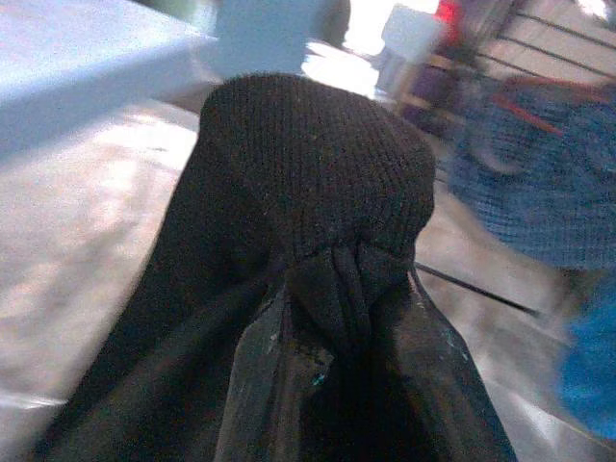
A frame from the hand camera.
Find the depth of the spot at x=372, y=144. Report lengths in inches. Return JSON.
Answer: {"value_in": 2.8}
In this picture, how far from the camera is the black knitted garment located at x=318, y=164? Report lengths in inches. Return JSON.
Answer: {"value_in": 2.7}
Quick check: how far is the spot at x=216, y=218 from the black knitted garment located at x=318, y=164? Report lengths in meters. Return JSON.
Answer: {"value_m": 0.044}
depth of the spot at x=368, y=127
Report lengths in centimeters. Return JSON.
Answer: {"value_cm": 7.2}
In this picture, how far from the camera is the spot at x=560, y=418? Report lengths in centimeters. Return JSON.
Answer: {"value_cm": 104.1}
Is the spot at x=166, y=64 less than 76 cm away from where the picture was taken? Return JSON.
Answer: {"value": true}
